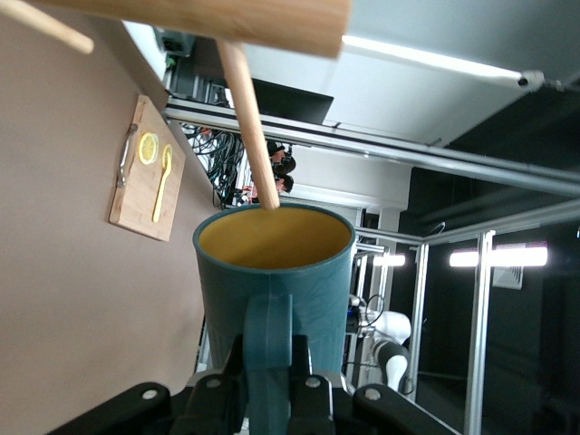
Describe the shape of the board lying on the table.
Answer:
The board is a flat rectangle.
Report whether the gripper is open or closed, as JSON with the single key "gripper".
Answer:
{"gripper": "closed"}
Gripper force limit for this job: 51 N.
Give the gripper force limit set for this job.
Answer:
51 N
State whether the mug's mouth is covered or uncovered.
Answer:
The mug's mouth is uncovered.
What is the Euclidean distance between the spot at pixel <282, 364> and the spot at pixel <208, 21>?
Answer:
Close to 12.4 cm.
